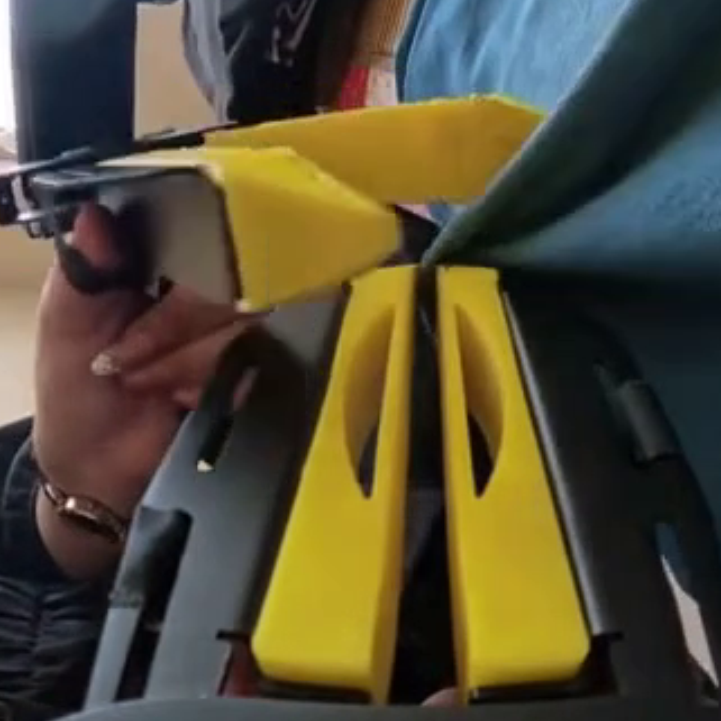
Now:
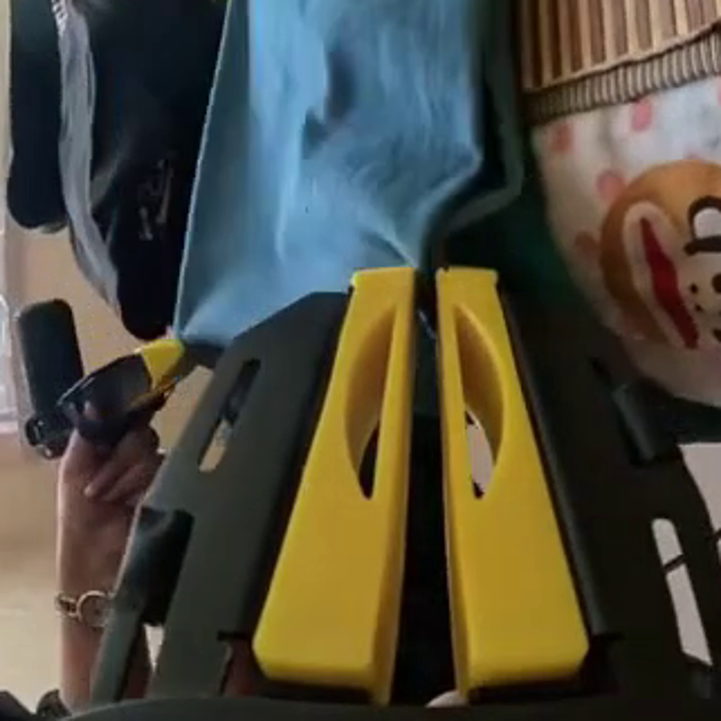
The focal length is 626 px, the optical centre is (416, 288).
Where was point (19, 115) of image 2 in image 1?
out of view
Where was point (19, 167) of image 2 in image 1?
out of view
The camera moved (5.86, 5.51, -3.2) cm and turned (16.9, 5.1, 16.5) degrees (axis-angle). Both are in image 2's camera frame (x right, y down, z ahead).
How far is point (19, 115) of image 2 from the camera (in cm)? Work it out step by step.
Same point in image 1: out of view, so can't triangulate
Estimated depth ≈ 74.3 cm
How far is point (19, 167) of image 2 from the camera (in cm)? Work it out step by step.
Same point in image 1: out of view, so can't triangulate
Estimated depth ≈ 76.6 cm
